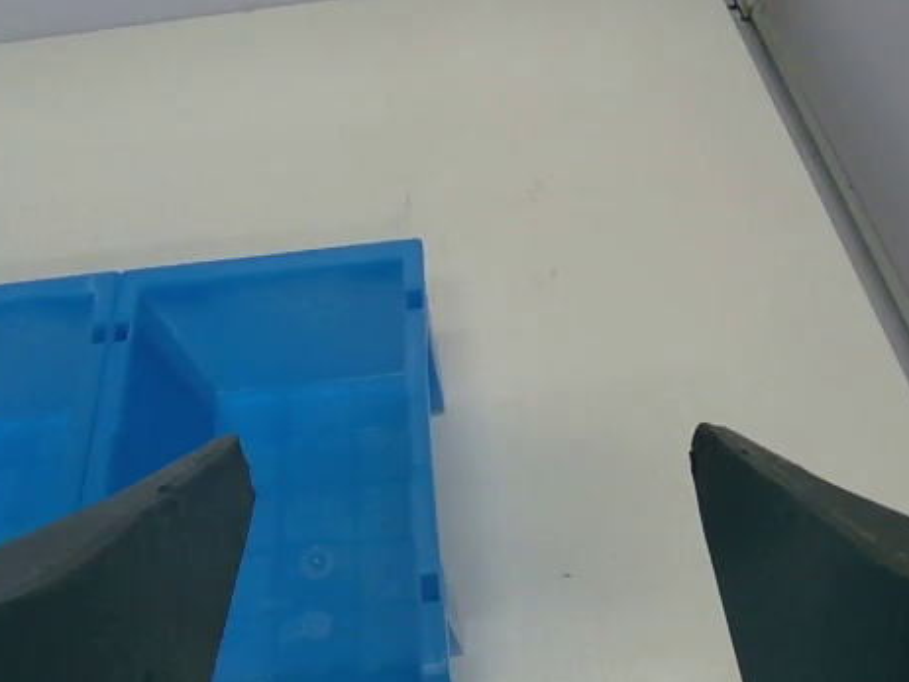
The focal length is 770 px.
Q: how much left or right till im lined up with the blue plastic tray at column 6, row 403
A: left 28cm
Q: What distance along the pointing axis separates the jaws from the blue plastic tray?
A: 18cm
